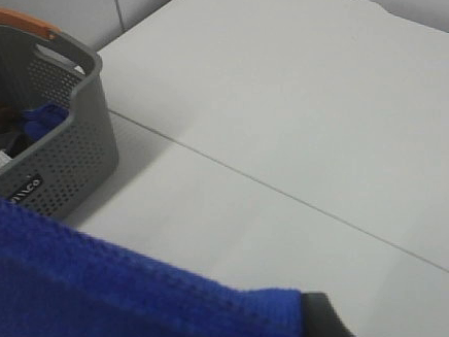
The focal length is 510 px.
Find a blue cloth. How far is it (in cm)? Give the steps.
Location: (39, 121)
Endpoints: (23, 131), (57, 105)
Apparent size = sqrt((57 - 23)^2 + (131 - 105)^2) = 43 px
Real size ≈ 6.6 cm
Depth = focal length * real size / apparent size = 510 * 6.6 / 43 = 78.3 cm
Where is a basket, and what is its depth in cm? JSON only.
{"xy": [23, 64], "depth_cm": 79.8}
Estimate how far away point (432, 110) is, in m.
0.933
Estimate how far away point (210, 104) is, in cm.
92.1
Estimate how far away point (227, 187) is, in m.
0.805
